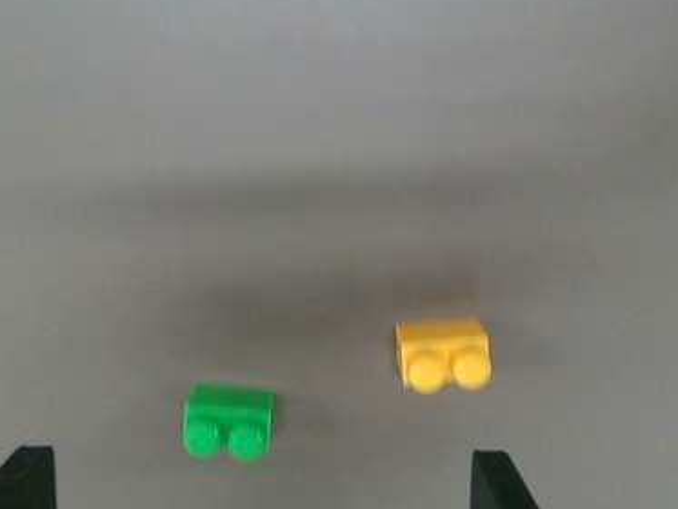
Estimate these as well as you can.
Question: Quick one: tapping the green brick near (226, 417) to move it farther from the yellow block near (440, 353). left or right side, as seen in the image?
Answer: Right.

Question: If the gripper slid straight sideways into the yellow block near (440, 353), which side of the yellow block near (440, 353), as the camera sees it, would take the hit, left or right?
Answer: Left.

